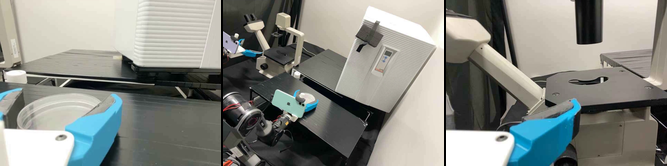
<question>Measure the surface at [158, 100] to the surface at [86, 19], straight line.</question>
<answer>~83.5 centimeters</answer>
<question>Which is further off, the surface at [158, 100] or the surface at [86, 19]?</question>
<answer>The surface at [86, 19]</answer>
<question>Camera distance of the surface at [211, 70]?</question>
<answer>~32.5 centimeters</answer>
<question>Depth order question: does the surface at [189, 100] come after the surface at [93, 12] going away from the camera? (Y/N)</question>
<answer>N</answer>
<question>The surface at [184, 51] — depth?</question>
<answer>~30.2 centimeters</answer>
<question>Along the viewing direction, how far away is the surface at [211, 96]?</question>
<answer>~48.3 centimeters</answer>
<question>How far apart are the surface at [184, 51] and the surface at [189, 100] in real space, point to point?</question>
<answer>~10.1 centimeters</answer>
